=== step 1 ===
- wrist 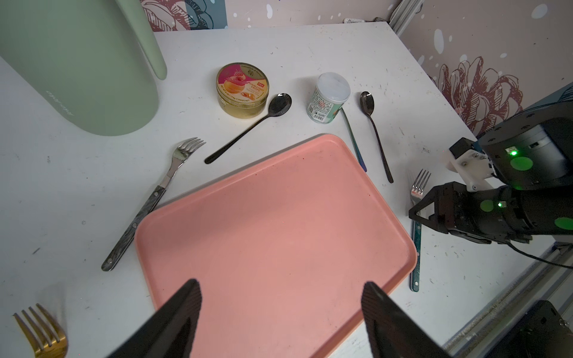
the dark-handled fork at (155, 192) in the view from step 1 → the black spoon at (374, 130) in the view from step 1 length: 44.1 centimetres
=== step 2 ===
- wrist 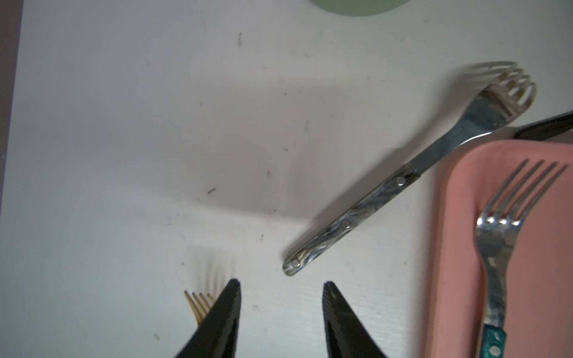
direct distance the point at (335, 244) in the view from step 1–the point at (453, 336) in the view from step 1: 22.5 centimetres
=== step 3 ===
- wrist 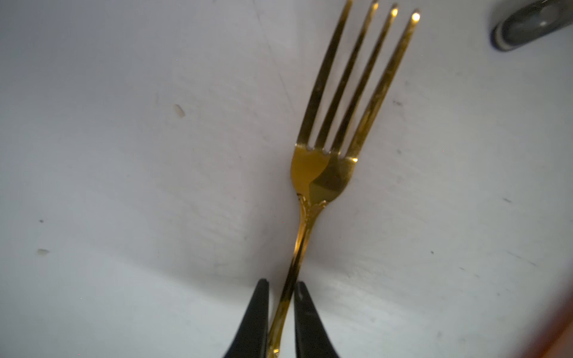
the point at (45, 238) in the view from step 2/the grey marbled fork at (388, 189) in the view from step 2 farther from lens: the point at (45, 238) in the view from step 2
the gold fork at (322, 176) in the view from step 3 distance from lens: 8.4 centimetres
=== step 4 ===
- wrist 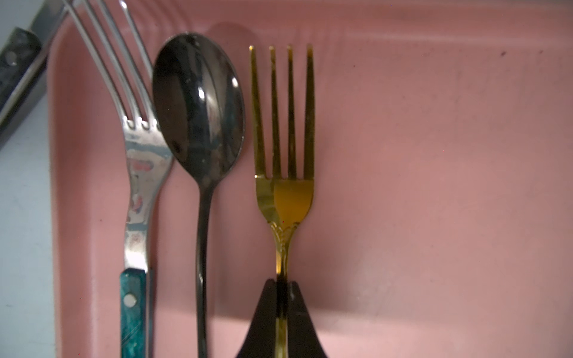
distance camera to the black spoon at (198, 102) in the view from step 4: 8.0 centimetres
